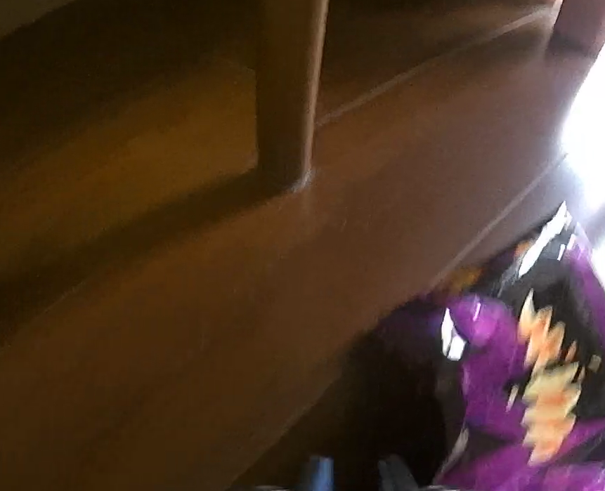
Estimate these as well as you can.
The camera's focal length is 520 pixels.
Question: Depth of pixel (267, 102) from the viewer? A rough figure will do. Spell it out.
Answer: three hundred one millimetres

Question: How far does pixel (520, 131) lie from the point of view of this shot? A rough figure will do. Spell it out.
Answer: four hundred nine millimetres

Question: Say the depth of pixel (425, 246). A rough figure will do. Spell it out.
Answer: three hundred twenty-four millimetres

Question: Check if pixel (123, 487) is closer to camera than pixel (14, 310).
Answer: yes

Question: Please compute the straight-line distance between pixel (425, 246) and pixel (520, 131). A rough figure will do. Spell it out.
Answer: one hundred sixty-eight millimetres

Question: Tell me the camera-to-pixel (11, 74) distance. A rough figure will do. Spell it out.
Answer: four hundred sixty-three millimetres

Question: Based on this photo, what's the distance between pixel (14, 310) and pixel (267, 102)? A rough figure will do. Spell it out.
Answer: one hundred ninety-eight millimetres

